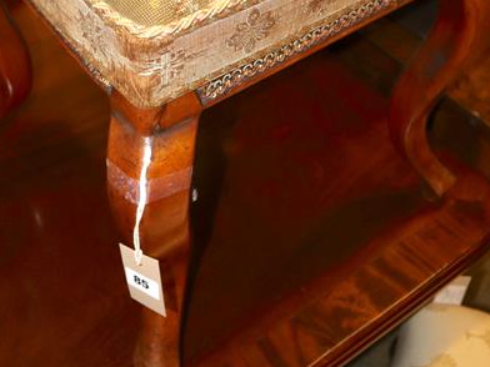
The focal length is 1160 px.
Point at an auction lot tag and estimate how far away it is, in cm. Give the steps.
Location: (144, 280)
Edge pixels: (120, 244), (163, 316)
Size in the image = √((163 - 120)² + (316 - 244)²) = 84 px
Real size ≈ 6.7 cm
Distance from the camera = focal length × real size / size in the image = 1160 × 6.7 / 84 = 92.5 cm
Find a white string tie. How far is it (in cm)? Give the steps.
Location: (141, 195)
Edge pixels: (136, 264), (148, 136)
Size in the image = √((148 - 136)² + (264 - 136)²) = 129 px
Real size ≈ 9.6 cm
Distance from the camera = focal length × real size / size in the image = 1160 × 9.6 / 129 = 86.3 cm
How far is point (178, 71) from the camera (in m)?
0.842
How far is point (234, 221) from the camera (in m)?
1.191
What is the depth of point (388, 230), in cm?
118.7
